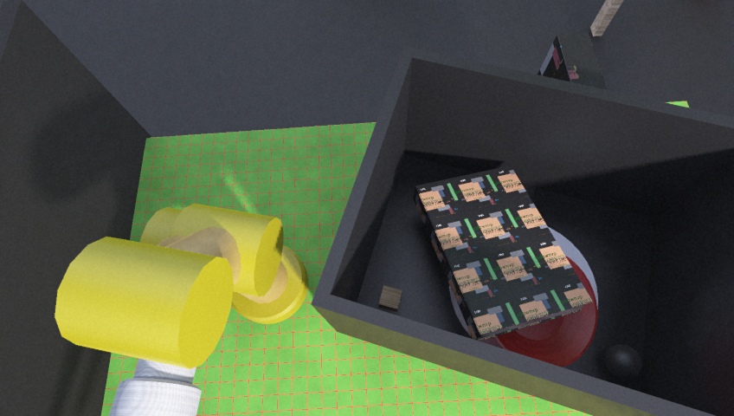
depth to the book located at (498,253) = 0.52 metres
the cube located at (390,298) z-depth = 0.57 metres
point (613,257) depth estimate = 0.60 metres
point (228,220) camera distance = 0.42 metres
